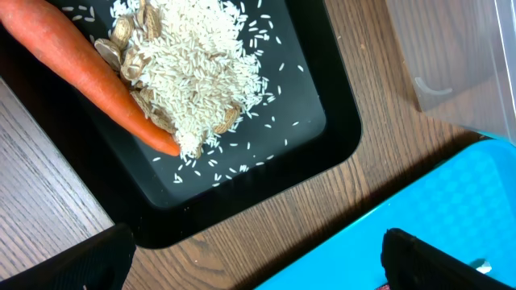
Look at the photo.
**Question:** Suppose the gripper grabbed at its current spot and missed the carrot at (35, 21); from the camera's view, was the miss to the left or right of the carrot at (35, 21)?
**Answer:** Right.

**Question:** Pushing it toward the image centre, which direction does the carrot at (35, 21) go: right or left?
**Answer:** Right.

